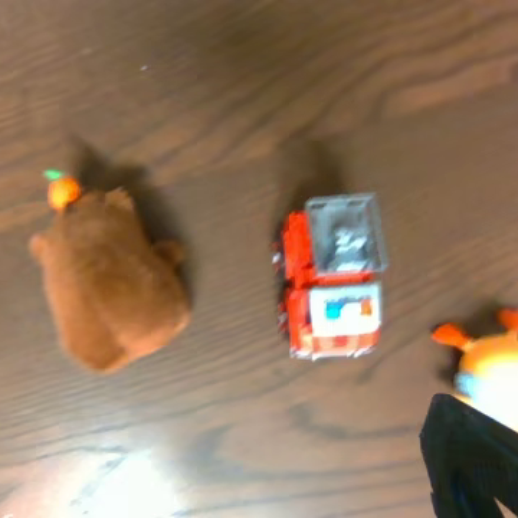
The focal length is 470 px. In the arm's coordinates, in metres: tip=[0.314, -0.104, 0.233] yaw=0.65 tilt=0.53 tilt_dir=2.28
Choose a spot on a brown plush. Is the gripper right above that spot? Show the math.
Brown plush: at (112, 282)
Where the gripper would land: (206, 338)
Gap right in the image ≈ -0.051 m
Gap up in the image ≈ 0.037 m
Image right, in the arm's axes = (cos(yaw), sin(yaw)) = (cos(0.65), sin(0.65)) = (0.796, 0.605)
Image up, in the arm's axes = (-sin(yaw), cos(yaw)) = (-0.605, 0.796)
Move = gap right * image right + gap up * image up = -0.051 * (0.796, 0.605) + 0.037 * (-0.605, 0.796) = (-0.063, -0.001) m
Goal = tip + move = (0.314, -0.104) + (-0.063, -0.001) = (0.251, -0.105) m
Distance to move = sqrt((-0.063)^2 + (-0.001)^2) = 0.063 m
Lined up (within 0.02 m)? 0.063 >= 0.02, so no
